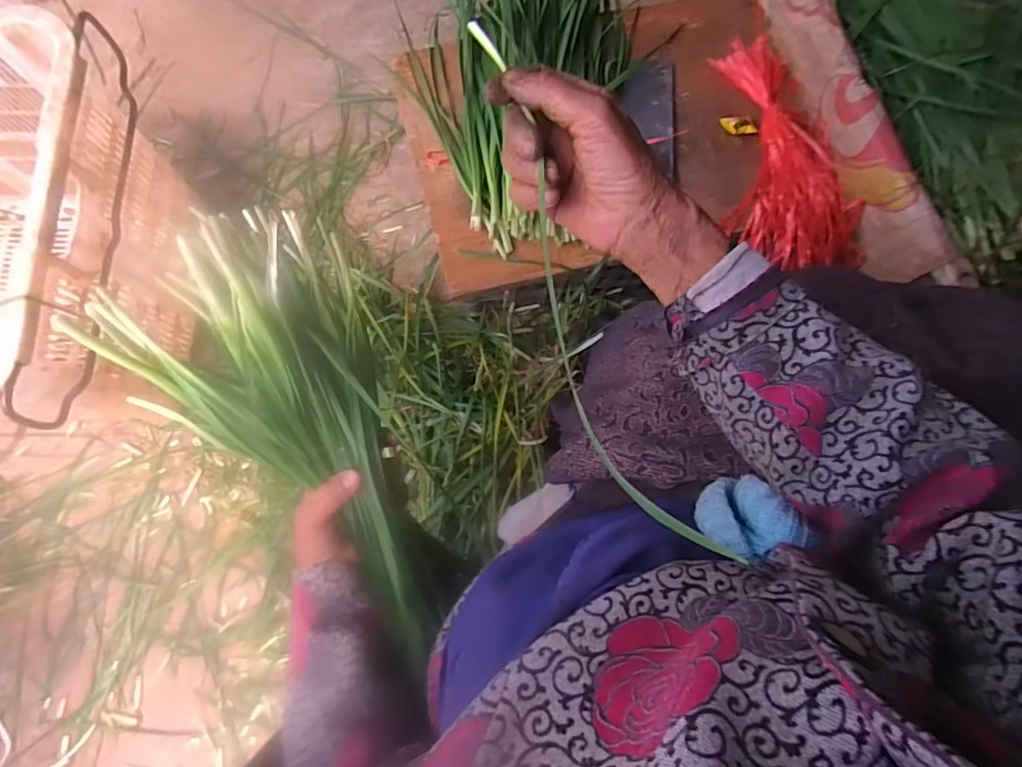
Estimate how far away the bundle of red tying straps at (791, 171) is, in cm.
67.9
